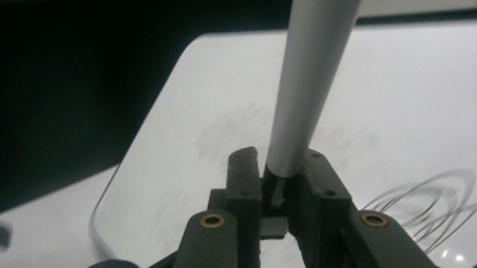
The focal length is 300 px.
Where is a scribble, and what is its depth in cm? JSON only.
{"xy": [427, 204], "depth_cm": 17.5}
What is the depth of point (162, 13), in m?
0.565
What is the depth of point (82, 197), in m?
0.525
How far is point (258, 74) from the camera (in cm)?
31.3
